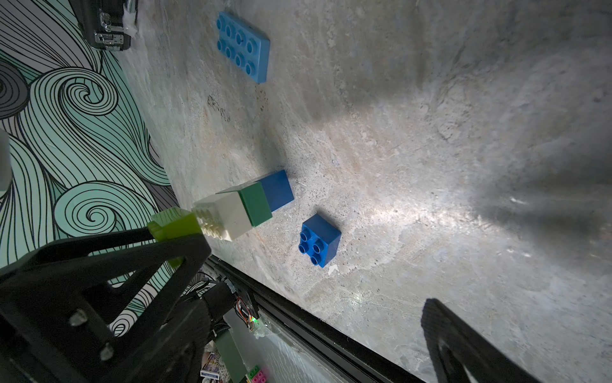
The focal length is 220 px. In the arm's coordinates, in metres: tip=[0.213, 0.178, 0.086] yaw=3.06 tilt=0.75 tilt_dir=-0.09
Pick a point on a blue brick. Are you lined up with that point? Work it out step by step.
Blue brick: pixel (243, 45)
Spot straight below the gripper: (396, 225)
Gap right in the picture ~ -0.149 m
Gap up in the picture ~ 0.108 m
Picture right, in the arm's axes = (cos(yaw), sin(yaw)) = (cos(3.06), sin(3.06)) = (-0.997, 0.082)
Picture up, in the arm's axes = (-sin(yaw), cos(yaw)) = (-0.082, -0.997)
Move = gap right * picture right + gap up * picture up = -0.149 * (-0.997, 0.082) + 0.108 * (-0.082, -0.997) = (0.140, -0.120) m
Target = tip + move = (0.213, 0.178) + (0.140, -0.120) = (0.353, 0.058) m
Length of the move = sqrt(0.140**2 + (-0.120)**2) = 0.184 m
Lined up (within 0.02 m)? 0.184 >= 0.02, so no
